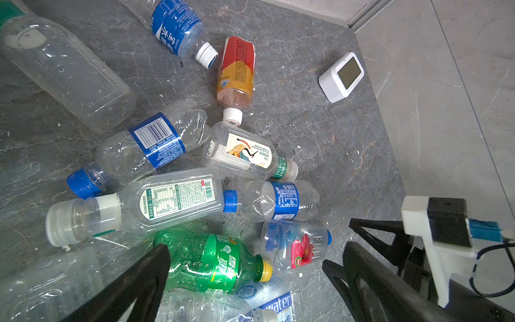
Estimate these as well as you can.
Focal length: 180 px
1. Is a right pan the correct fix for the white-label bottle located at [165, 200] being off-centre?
No
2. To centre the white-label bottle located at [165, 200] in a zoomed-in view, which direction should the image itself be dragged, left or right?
Right
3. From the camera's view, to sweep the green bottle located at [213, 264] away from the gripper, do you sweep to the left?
Yes
